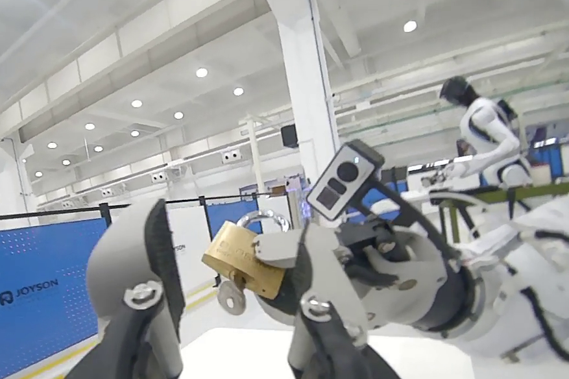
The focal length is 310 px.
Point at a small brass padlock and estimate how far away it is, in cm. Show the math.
Pixel: (241, 269)
Edge pixels: (214, 237), (281, 284)
Size in the image = √((281 − 214)² + (284 − 237)²) = 82 px
Actual size ≈ 4.6 cm
Depth = focal length × actual size ÷ size in the image = 310 × 4.6 ÷ 82 = 17.4 cm
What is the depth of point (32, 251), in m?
2.054
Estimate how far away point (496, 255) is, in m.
0.218
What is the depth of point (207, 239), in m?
3.761
